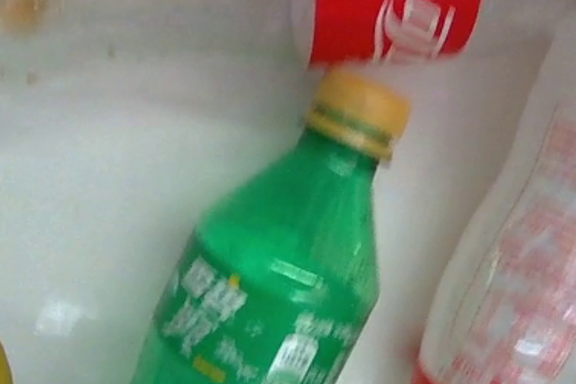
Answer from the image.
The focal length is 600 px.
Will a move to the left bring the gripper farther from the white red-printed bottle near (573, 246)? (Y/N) Y
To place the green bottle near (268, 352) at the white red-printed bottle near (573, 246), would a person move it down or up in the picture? up
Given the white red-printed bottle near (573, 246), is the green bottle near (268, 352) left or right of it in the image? left
